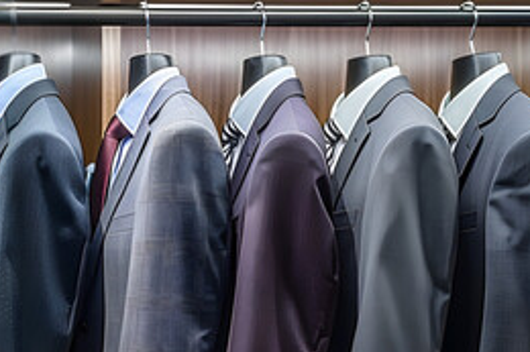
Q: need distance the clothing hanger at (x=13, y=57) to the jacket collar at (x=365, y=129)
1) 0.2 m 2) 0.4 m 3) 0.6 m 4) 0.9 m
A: 3
